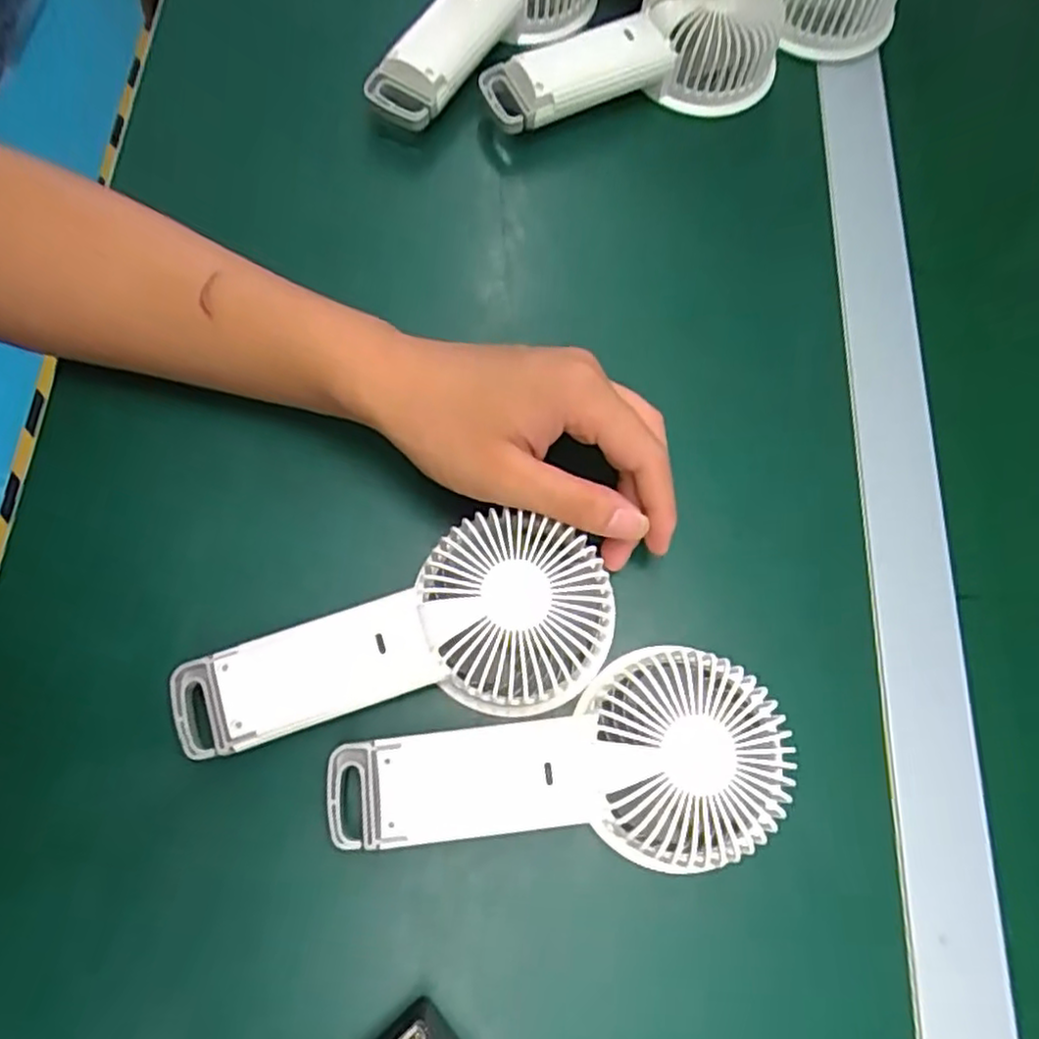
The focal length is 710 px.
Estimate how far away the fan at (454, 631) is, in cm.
29.4
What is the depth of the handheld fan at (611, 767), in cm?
28.1
